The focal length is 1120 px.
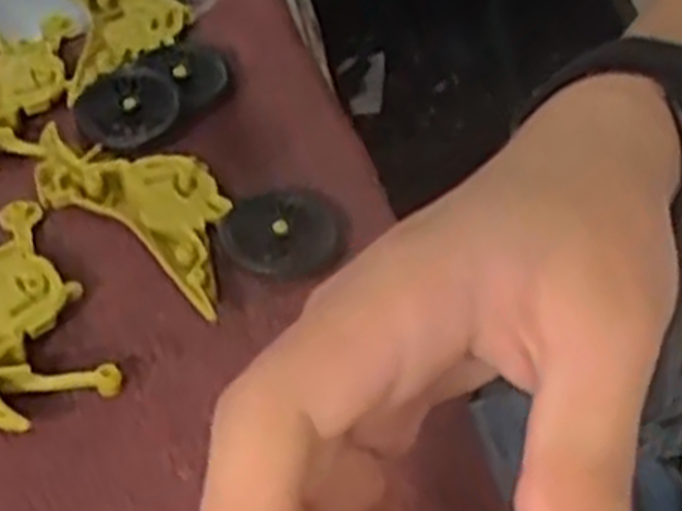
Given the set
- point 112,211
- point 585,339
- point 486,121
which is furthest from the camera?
point 486,121

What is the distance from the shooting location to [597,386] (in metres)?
0.207

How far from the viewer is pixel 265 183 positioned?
1.243ft

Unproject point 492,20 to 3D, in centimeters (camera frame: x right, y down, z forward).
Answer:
(17.1, -26.6, 125.9)

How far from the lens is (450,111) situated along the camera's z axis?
115.9 cm

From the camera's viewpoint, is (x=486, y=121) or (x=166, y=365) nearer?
(x=166, y=365)

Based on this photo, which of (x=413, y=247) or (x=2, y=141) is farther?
(x=2, y=141)

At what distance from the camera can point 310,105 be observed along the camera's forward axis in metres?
0.402

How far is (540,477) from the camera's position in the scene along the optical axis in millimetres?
204

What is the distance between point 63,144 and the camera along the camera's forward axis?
0.383 m

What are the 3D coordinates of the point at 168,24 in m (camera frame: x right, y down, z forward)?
(-0.069, -0.092, 0.443)

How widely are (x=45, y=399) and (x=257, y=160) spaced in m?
0.112

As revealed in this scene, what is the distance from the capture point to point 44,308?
33.7cm

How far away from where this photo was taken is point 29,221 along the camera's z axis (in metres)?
0.373

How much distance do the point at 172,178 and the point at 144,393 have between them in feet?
0.278

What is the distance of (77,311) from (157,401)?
0.146 ft

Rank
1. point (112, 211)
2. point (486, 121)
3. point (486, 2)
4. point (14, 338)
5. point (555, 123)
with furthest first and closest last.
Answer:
point (486, 2), point (486, 121), point (112, 211), point (14, 338), point (555, 123)

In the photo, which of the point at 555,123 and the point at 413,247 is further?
the point at 555,123

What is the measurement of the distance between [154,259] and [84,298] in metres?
0.025

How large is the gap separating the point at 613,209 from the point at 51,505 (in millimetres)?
167

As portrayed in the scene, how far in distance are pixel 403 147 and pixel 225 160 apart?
29.81 inches

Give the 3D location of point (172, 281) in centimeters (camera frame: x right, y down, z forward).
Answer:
(-5.2, 0.8, 34.7)

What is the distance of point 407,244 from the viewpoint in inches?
8.48
